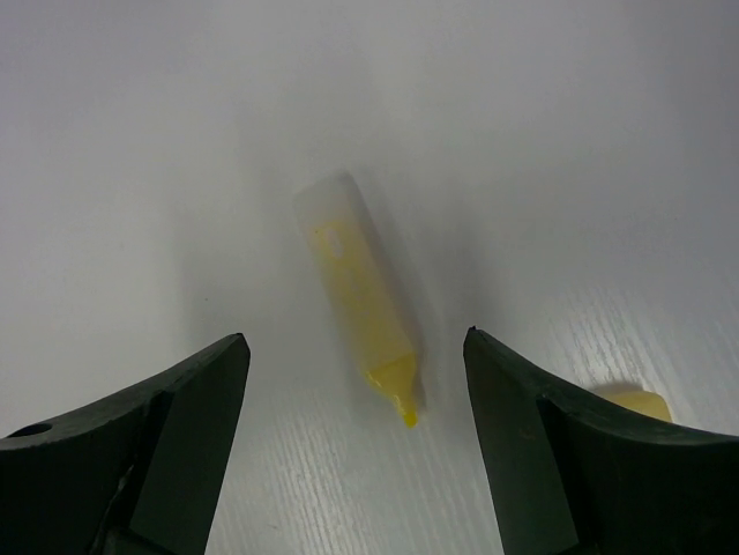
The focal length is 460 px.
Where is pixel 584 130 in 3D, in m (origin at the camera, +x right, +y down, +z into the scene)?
(0.079, -0.056, 0.168)

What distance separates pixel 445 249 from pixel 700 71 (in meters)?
0.108

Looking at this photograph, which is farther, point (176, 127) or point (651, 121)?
point (176, 127)

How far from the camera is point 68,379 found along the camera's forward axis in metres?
0.226

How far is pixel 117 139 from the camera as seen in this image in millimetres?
226

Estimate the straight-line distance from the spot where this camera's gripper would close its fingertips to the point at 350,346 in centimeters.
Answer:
3.5

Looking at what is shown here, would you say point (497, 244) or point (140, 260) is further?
point (140, 260)

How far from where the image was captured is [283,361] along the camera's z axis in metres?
0.195

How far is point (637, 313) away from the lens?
0.160 metres

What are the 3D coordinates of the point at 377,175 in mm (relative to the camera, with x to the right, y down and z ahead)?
(2, -43, 188)

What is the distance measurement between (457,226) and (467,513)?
110mm

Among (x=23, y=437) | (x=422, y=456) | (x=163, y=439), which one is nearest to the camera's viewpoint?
(x=23, y=437)

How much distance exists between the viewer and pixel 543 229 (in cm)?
17.0

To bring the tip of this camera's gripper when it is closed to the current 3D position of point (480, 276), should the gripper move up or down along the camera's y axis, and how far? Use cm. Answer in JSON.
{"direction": "up", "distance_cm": 2.1}

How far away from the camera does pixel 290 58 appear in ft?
0.663

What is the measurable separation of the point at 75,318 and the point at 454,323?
0.188 metres

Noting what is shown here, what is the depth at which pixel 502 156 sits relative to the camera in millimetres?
175

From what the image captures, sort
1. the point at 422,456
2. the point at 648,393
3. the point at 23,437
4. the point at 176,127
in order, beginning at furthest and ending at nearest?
the point at 176,127 > the point at 422,456 > the point at 648,393 > the point at 23,437

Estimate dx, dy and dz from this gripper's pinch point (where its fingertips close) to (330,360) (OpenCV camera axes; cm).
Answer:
(-1.2, 1.4, 4.0)

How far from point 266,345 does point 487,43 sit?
0.503 ft

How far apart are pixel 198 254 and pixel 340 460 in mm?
111

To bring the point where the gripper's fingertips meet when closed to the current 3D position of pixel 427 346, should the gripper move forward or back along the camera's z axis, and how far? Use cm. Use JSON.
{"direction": "forward", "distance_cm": 2.9}

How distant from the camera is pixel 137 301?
21.7 cm

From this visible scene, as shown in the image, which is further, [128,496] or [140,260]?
[140,260]

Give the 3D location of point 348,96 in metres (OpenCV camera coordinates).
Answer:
(-0.010, -0.078, 0.194)

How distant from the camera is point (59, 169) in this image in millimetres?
236

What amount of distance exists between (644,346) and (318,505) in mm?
140
